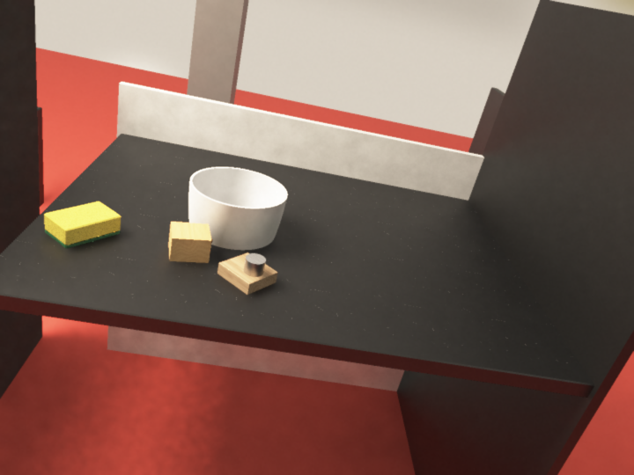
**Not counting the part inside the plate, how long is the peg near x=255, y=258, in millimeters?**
26

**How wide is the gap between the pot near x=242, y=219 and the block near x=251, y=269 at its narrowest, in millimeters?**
42

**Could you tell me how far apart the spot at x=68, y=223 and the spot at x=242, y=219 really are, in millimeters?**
297

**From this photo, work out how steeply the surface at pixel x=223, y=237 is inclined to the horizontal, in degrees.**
83

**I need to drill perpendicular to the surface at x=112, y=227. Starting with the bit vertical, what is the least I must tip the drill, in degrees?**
89

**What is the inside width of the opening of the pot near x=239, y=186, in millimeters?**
185

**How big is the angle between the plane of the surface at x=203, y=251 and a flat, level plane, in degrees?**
90

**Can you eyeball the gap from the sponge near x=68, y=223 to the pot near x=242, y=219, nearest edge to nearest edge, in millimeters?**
129

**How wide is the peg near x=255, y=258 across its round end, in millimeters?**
35

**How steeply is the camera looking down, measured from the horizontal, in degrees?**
27

